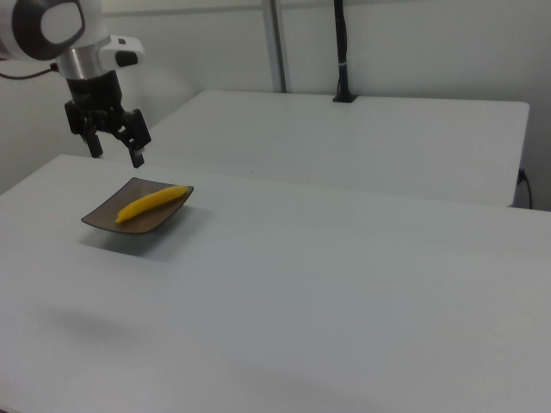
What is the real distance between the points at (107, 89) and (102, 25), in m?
0.093
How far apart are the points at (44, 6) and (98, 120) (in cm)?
23.3
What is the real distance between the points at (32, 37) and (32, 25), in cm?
1.5
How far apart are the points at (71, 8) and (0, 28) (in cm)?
9.3
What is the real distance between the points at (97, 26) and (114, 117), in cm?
14.2
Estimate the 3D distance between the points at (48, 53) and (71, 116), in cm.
21.5
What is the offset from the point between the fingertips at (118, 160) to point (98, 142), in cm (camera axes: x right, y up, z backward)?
-3.8, 3.3, -0.8
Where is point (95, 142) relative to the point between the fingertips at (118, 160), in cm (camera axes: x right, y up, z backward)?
-4.0, 3.2, -0.3
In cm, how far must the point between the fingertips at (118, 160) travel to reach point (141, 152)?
6.2
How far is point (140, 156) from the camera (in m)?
0.882
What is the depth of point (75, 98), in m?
0.815
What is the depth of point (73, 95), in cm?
81.4
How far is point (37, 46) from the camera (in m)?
0.664
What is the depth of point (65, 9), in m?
0.678
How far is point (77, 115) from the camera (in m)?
0.888
